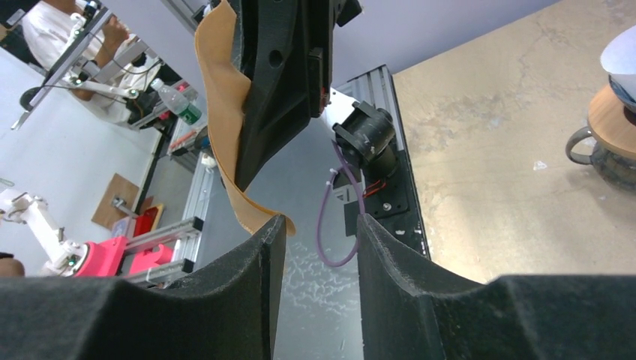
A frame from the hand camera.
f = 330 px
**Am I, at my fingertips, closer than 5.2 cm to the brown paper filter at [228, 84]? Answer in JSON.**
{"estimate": false}

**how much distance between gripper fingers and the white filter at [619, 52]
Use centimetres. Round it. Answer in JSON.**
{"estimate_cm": 35}

